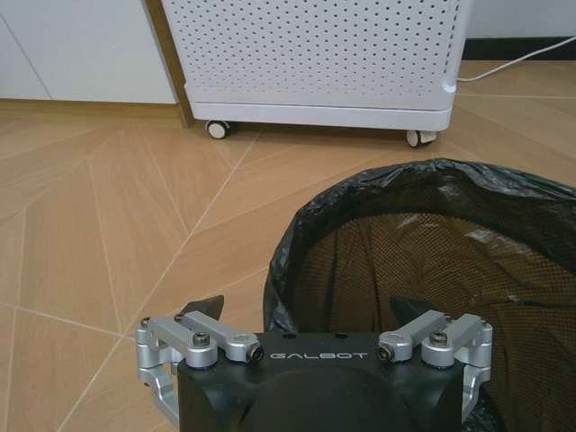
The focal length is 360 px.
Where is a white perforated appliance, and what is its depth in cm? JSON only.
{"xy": [361, 63], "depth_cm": 64.0}
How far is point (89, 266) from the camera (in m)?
0.597
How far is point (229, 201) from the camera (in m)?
0.688
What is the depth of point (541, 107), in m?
0.821
